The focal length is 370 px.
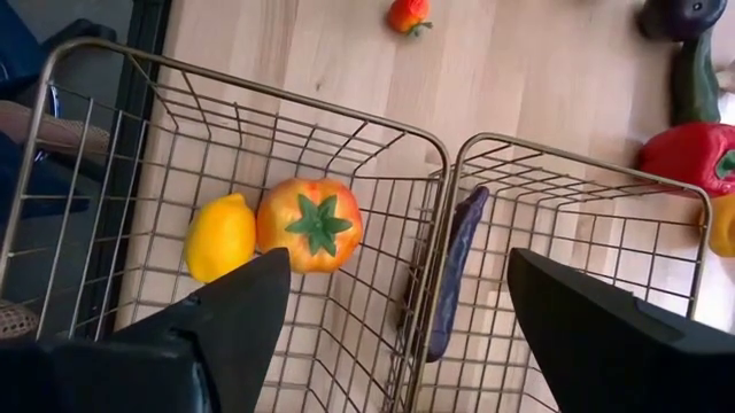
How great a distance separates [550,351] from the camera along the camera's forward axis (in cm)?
8.9

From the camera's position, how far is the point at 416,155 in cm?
35.3

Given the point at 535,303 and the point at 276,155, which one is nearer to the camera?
the point at 535,303

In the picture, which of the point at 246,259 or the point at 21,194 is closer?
the point at 21,194

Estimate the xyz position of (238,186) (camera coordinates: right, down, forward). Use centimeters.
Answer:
(-11.0, -1.7, 31.5)

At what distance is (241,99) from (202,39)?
0.06 metres

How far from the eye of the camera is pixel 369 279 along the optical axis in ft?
1.14

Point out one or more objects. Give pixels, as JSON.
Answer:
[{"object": "baskets", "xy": [439, 150]}]

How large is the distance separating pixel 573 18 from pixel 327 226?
34.8 centimetres

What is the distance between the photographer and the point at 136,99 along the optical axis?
286mm

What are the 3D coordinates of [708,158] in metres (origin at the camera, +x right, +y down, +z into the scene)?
(0.324, -0.045, 0.348)

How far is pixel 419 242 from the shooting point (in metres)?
0.36

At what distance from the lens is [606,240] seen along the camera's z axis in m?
0.41

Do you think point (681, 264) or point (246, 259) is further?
point (681, 264)

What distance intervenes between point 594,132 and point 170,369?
458 millimetres

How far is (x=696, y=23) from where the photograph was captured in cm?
37.4

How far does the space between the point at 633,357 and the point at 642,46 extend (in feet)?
1.58

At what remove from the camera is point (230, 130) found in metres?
0.29
